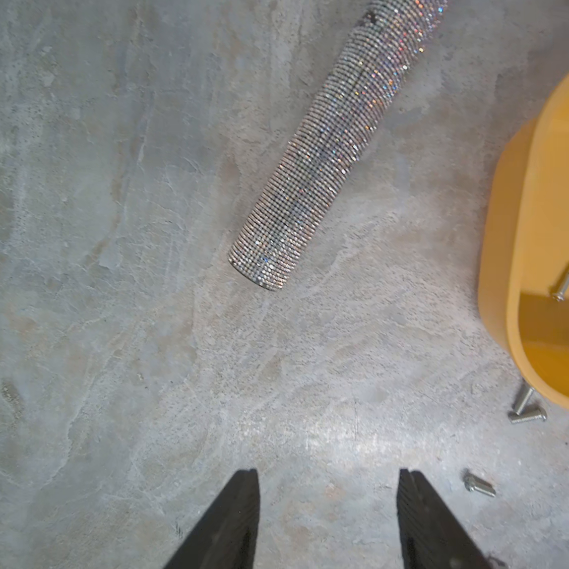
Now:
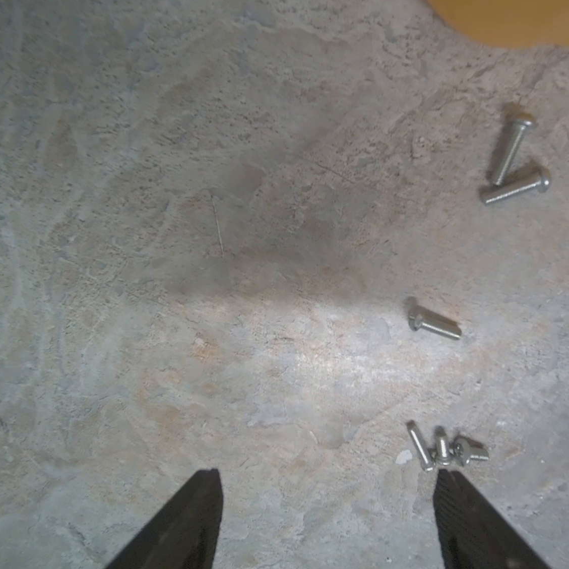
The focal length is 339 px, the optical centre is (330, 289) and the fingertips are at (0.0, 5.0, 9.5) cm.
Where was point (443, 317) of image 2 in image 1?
[484, 481]
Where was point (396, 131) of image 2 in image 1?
[464, 380]
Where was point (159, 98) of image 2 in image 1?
[335, 350]
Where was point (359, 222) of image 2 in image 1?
[439, 423]
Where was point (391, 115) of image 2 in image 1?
[462, 371]
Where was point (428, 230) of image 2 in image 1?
[478, 431]
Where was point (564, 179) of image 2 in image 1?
[553, 411]
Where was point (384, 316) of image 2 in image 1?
[449, 478]
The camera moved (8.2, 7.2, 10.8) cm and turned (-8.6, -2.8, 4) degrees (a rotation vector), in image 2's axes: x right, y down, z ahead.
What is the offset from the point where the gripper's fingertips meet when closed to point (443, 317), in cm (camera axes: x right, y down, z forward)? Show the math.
Match in image 1: (484, 481)
Lens distortion: small, but non-square pixels can throw off triangulation
Depth by eye ≈ 14.8 cm
Right of the camera = (x − centre x) × depth ÷ focal length = (443 − 330) × 14.8 ÷ 339 = 4.9 cm
Down from the camera = (y − centre y) × depth ÷ focal length = (317 − 289) × 14.8 ÷ 339 = 1.2 cm
From the fingertips = (right, down, depth) − fingertips = (4.9, 1.2, 14.8) − (0.0, 5.0, 9.5) = (4.9, -3.8, 5.3) cm
If I closed now, would that point be between the fingertips? no
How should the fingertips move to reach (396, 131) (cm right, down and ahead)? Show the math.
Match in image 1: (464, 380)
Lens distortion: small, but non-square pixels can throw off triangulation
Depth by eye ≈ 12.9 cm
Right of the camera ≈ 2.5 cm
Down from the camera ≈ -5.6 cm
From the fingertips = (right, down, depth) − fingertips = (2.5, -5.6, 12.9) − (0.0, 5.0, 9.5) = (2.5, -10.6, 3.4) cm
If I closed now, would that point be between the fingertips? no
